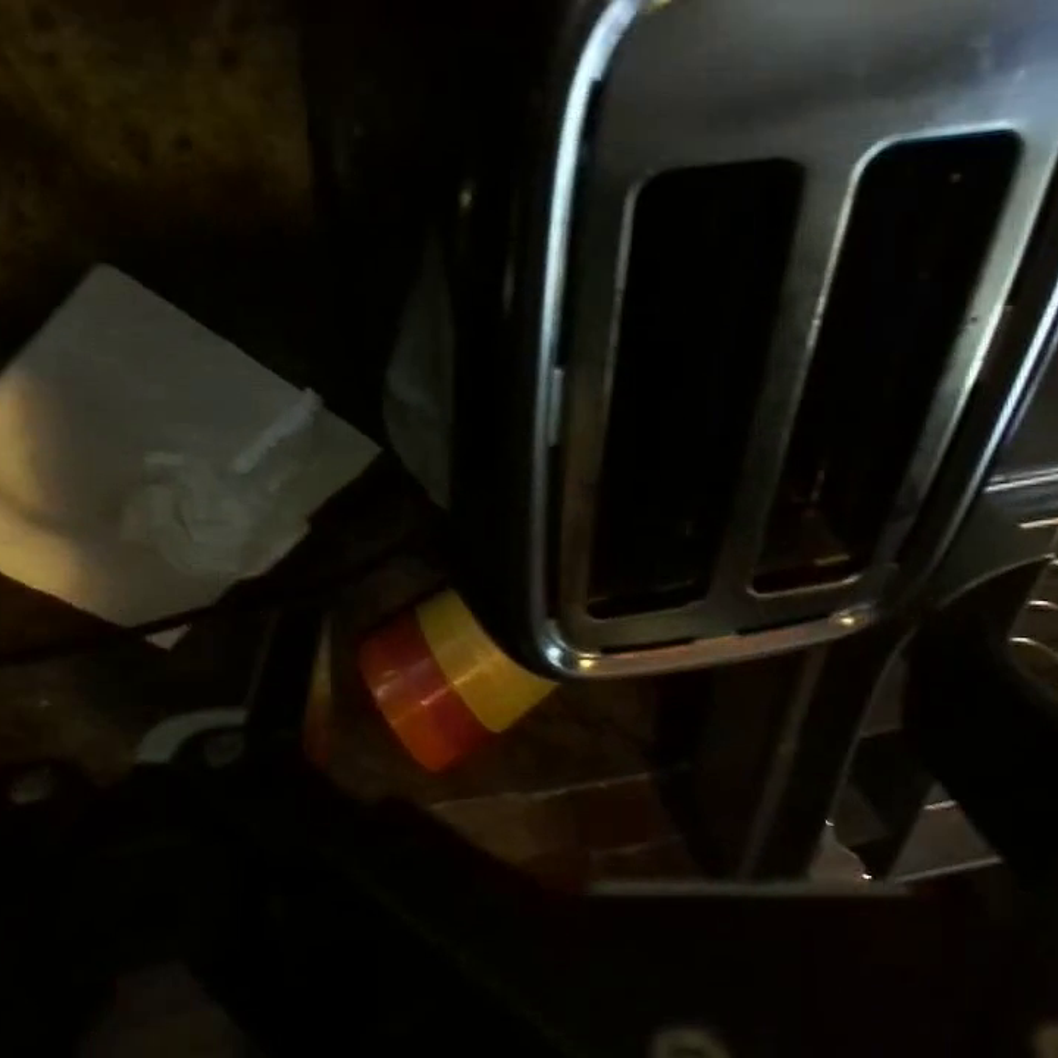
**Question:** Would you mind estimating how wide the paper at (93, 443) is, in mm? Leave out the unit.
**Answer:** 135

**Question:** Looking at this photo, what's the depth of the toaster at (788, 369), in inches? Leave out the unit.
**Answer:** 10.3

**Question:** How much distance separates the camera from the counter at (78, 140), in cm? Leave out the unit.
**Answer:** 36.5

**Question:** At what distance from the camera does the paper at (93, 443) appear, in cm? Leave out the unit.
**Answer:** 44.7

